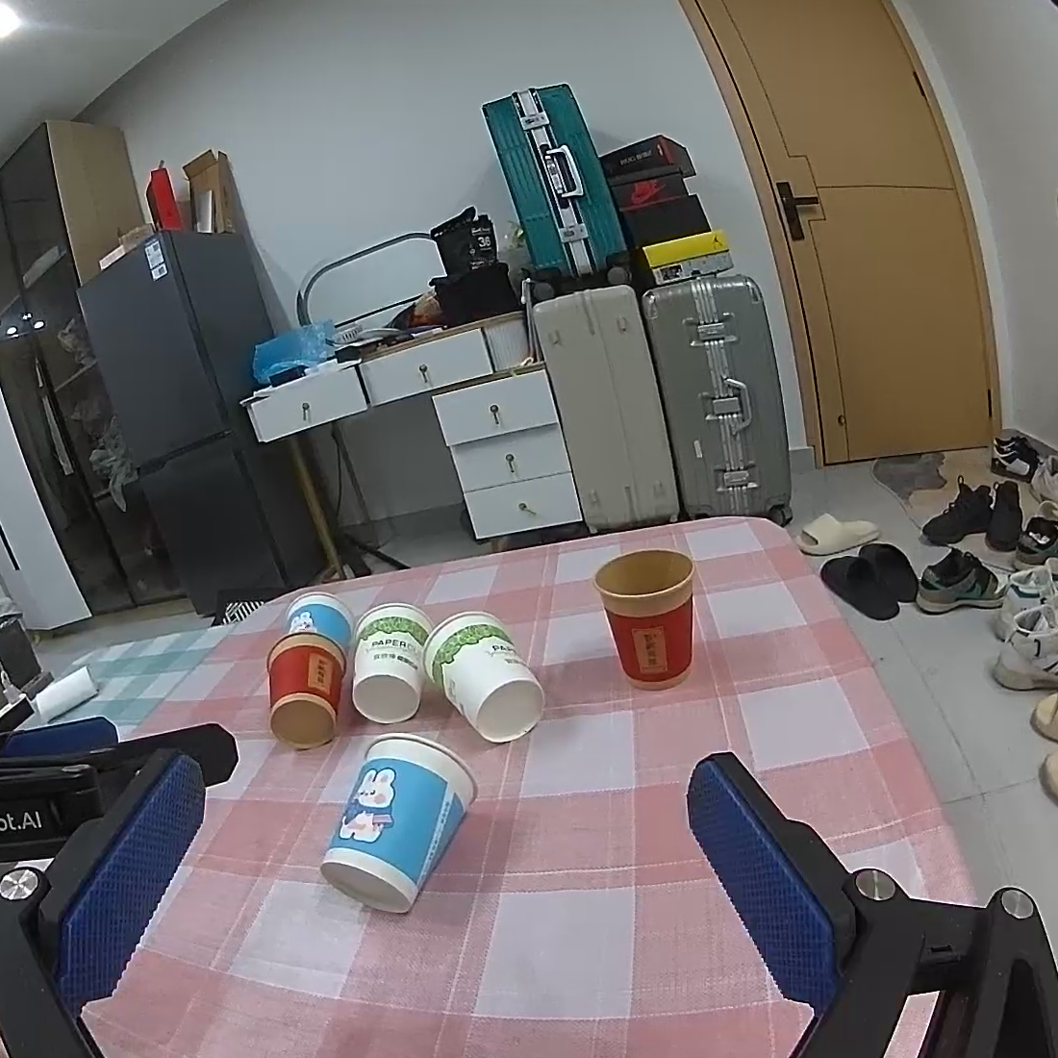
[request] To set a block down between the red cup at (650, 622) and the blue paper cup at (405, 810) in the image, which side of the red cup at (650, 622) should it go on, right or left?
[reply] left
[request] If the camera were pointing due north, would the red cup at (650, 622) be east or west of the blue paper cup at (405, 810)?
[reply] east
